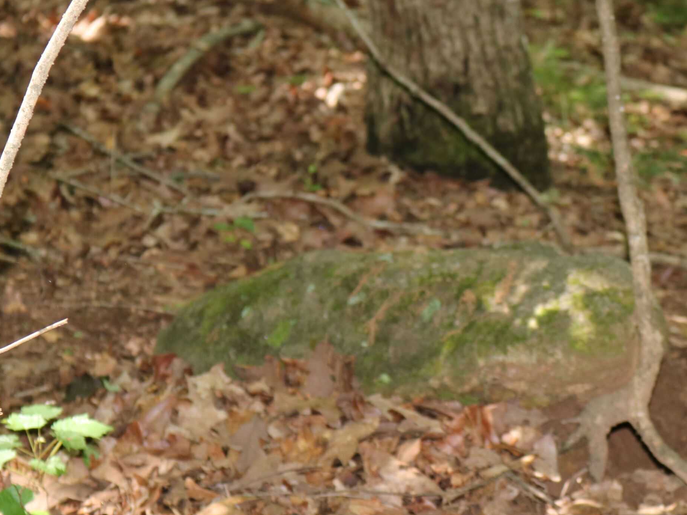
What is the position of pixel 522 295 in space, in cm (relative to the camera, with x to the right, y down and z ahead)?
(65, 14, 696)

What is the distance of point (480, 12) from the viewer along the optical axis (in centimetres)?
970

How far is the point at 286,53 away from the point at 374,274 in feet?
16.4

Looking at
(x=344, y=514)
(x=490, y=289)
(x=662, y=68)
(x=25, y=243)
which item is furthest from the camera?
(x=662, y=68)

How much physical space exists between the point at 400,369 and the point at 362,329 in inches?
11.8

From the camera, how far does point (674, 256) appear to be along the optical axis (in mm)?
9518

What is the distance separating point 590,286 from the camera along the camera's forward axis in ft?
22.6

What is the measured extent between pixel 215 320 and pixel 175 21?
17.6 ft

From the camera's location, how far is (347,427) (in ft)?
21.6

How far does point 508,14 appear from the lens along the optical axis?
32.1 ft

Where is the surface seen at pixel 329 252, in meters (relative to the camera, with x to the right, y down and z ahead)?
(-0.06, -0.02, 8.05)

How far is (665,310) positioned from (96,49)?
464 centimetres

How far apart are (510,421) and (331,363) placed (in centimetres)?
81

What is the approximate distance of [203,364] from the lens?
7456 mm

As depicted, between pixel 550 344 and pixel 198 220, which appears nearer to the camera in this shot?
pixel 550 344

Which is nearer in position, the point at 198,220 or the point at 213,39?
the point at 198,220

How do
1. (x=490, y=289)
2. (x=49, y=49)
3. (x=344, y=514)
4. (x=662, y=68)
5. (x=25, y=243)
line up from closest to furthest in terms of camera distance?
(x=49, y=49)
(x=344, y=514)
(x=490, y=289)
(x=25, y=243)
(x=662, y=68)

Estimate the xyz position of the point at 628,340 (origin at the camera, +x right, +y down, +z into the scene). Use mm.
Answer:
(989, 288, 6598)

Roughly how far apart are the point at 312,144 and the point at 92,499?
5.26m

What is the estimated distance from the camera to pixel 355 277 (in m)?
7.54

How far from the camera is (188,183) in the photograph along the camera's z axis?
33.4ft

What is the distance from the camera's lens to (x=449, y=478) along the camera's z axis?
6.33m

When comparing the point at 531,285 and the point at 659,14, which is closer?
the point at 531,285
